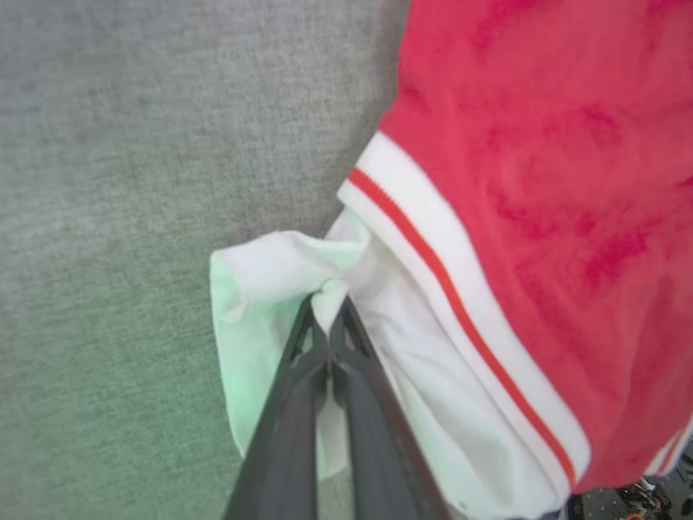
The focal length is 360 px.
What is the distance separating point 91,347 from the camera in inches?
3.71

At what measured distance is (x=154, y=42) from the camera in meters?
0.09

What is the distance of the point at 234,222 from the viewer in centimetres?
9.8

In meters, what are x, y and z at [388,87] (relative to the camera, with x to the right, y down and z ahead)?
(0.012, -0.051, 0.103)

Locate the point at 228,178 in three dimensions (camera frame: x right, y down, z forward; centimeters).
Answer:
(-3.3, -2.3, 9.7)

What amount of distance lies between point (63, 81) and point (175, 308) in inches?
2.66

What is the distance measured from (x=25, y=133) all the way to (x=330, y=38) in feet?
0.28

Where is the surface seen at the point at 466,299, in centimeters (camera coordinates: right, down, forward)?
(3.5, 1.1, 10.5)

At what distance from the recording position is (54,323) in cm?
9.1

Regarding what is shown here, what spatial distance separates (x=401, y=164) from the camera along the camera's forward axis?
0.321 feet

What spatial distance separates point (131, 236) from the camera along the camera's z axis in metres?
0.09

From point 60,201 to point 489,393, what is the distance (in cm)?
13.2

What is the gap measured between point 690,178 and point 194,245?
0.560ft

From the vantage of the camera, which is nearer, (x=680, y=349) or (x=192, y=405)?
(x=192, y=405)

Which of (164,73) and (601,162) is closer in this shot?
(164,73)

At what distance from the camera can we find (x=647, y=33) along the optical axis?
11.2 cm

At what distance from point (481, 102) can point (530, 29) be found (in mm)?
27

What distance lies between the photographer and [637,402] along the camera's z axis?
0.14 metres

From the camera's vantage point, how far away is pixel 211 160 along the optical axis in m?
0.10

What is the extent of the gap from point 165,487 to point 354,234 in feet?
0.32
